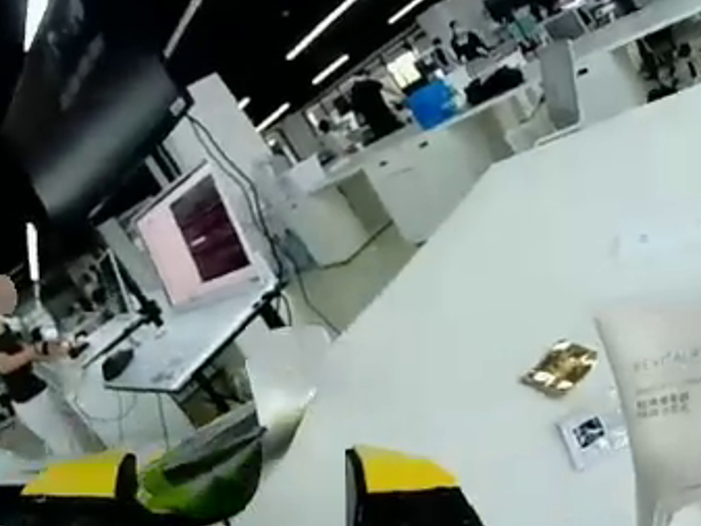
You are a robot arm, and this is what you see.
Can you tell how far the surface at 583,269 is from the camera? The surface at 583,269 sits about 49.6 centimeters away.
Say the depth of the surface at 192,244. About 79.7 centimeters from the camera.
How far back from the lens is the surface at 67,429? The camera is 170.4 centimeters from the surface at 67,429.
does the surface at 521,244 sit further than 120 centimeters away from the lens No
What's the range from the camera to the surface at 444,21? It's about 480.9 centimeters away.
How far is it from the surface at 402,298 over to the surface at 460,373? Roughly 28.8 centimeters.
